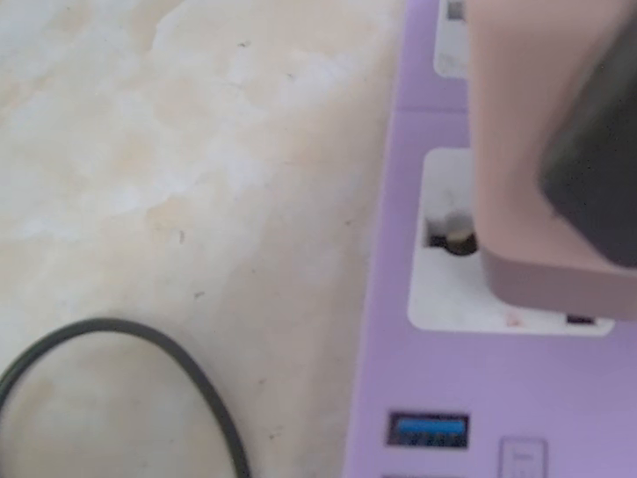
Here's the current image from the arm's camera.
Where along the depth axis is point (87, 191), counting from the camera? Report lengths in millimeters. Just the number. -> 158
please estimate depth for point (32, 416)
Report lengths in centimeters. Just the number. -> 13.5
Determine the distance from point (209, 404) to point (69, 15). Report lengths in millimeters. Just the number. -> 118
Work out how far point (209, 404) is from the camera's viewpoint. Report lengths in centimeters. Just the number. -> 12.3
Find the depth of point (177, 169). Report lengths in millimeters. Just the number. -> 155
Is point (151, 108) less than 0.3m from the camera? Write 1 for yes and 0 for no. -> 1
